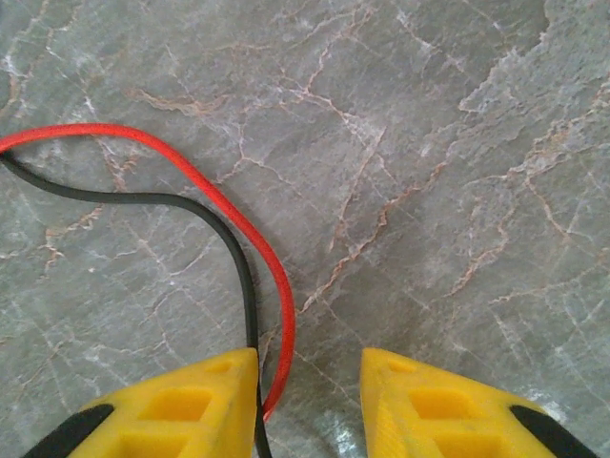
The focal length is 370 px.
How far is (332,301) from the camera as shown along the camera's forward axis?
0.337 ft

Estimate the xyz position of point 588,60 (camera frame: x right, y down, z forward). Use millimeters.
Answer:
(70, -41, 93)

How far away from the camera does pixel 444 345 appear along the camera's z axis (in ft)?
0.322

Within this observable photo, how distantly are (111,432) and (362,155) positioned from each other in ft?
0.267

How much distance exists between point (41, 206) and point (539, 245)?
146 mm

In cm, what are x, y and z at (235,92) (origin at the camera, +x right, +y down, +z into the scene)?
(-2.1, -3.8, 10.7)

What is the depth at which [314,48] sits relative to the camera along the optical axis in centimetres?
10.3

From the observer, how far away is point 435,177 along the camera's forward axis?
0.323ft

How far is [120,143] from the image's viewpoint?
0.113 m

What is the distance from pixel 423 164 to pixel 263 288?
2.19 inches

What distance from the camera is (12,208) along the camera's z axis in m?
0.119

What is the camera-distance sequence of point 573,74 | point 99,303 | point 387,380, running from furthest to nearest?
1. point 99,303
2. point 573,74
3. point 387,380

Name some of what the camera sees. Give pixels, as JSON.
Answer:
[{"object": "red cable", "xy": [230, 215]}, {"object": "black cable", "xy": [191, 205]}]

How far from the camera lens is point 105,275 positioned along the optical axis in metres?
0.114

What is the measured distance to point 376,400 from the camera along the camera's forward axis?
2.91 inches

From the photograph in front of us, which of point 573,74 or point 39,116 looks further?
point 39,116

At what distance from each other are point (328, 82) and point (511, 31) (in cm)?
4.9

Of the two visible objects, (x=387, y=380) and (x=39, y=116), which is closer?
(x=387, y=380)
